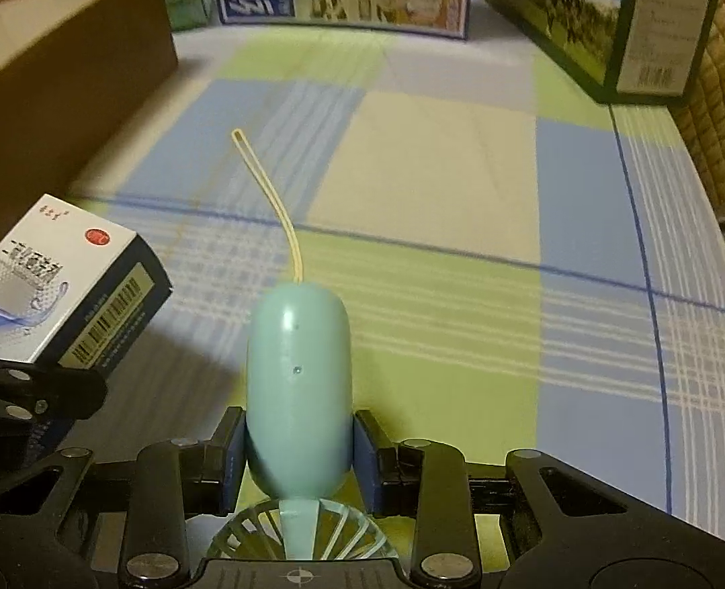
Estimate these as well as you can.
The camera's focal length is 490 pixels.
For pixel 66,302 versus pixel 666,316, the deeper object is pixel 666,316.
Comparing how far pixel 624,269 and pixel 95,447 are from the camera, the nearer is pixel 95,447.
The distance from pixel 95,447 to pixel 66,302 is 4.0 inches.
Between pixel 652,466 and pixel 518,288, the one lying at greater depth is pixel 518,288.
